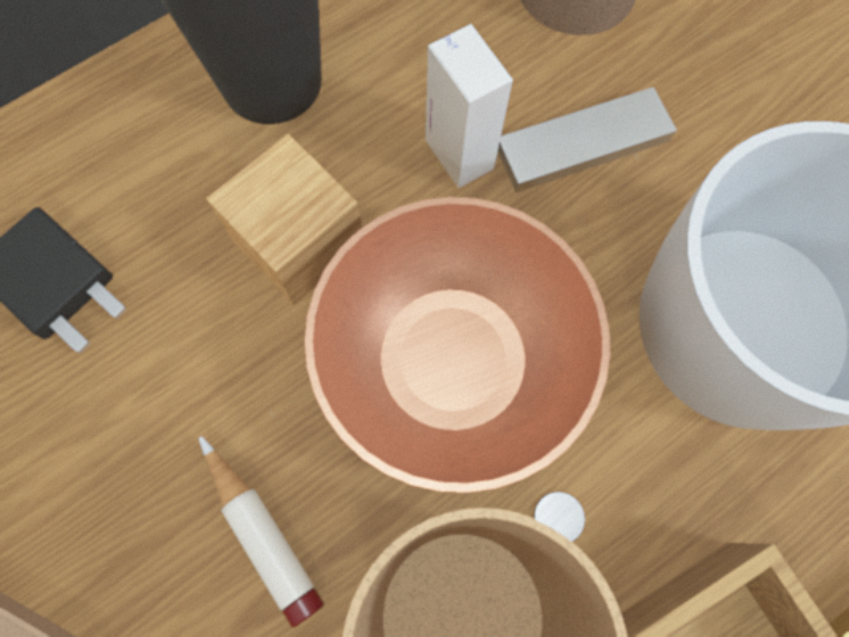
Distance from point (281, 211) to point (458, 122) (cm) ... 8.5
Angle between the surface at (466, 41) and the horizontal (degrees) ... 0
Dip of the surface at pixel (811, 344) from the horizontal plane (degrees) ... 0
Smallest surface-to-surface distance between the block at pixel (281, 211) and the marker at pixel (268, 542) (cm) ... 7.2
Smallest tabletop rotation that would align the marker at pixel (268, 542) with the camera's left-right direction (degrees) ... 55
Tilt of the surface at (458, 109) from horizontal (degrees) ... 90
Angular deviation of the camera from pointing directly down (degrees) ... 17
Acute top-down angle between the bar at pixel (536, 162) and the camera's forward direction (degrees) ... 67
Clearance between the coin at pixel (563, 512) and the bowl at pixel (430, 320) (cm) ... 2.8
